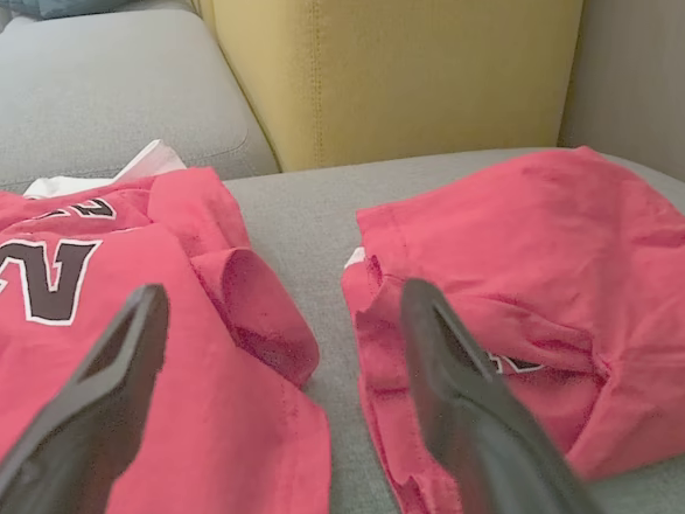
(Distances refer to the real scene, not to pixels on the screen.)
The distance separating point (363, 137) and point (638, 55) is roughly 27.1cm.
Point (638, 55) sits 57.7cm from the camera.
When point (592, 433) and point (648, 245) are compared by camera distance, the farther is point (648, 245).
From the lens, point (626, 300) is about 24.1cm away.
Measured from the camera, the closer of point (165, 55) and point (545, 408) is point (545, 408).
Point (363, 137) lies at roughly 60.6cm from the camera.
